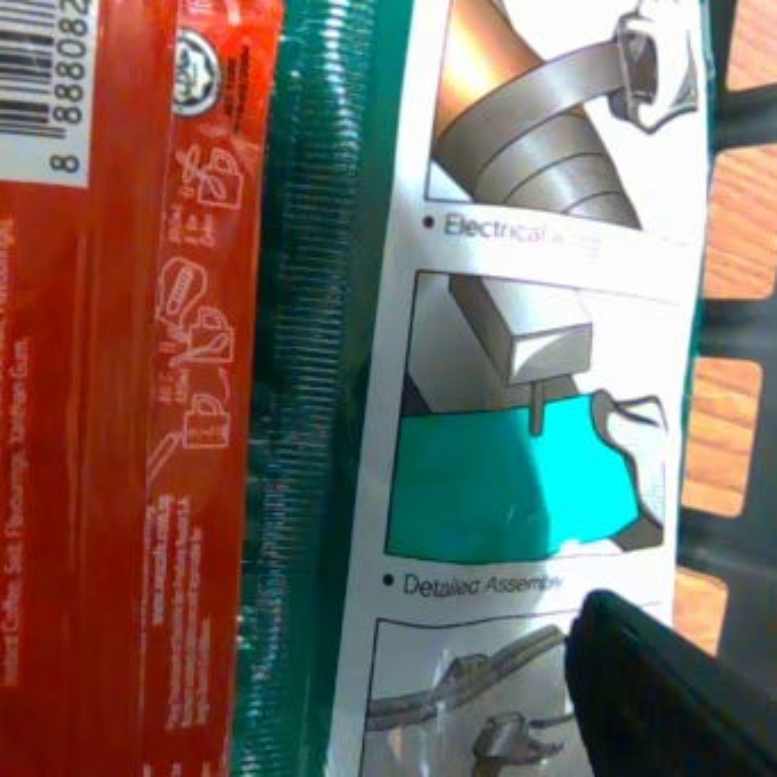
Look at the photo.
Q1. What's the left-right separation from the fingertips to the barcode?
1. 0.025 metres right 2. 0.025 metres left
A1. 2

Q2. vertical offset of the barcode from the tool axis in the gripper frame?
1. 0.065 metres down 2. 0.065 metres up
A2. 2

Q3. Depth estimate for the barcode, please.
1. 0.031 metres 2. 0.066 metres
A3. 2

